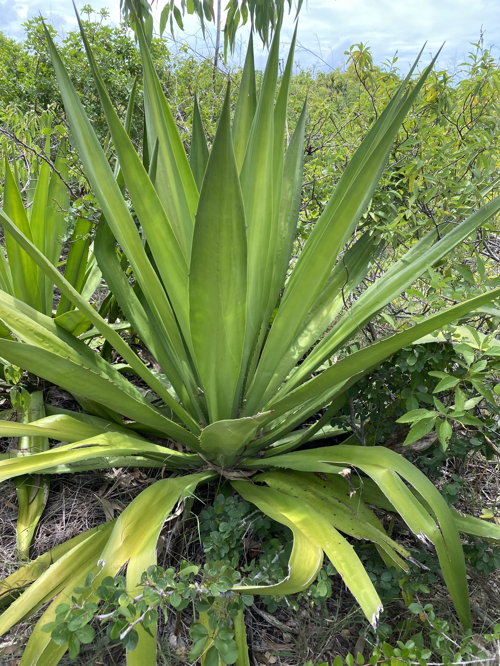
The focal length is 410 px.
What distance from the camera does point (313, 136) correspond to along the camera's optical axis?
8.94 ft

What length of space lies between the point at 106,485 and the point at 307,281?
0.92 meters

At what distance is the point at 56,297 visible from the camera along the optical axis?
7.65 ft

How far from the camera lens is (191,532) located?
1.21 meters

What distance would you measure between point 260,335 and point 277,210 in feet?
1.31

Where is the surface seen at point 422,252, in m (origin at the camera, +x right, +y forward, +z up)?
(0.55, 1.32, 0.26)

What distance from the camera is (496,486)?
4.66 feet

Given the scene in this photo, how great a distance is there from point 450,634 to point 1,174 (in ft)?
8.50

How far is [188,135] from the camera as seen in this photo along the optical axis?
2.48 m

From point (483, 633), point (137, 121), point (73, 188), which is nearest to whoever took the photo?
point (483, 633)

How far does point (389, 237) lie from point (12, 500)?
4.74 feet

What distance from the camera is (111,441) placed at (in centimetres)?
101

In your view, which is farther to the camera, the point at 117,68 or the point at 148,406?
the point at 117,68

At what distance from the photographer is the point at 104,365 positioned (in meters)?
1.29

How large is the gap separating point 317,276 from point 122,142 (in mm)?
606

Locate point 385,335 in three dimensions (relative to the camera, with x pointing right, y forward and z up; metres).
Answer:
(0.53, 1.60, -0.01)

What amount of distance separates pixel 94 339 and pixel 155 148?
89cm

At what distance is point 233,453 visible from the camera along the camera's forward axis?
1.13 metres

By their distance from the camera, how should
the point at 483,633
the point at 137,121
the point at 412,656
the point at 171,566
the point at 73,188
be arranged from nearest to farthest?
the point at 412,656, the point at 483,633, the point at 171,566, the point at 73,188, the point at 137,121

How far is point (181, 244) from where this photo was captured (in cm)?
135

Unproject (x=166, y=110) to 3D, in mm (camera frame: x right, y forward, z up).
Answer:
(-254, 1244, 675)

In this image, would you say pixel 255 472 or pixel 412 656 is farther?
pixel 255 472
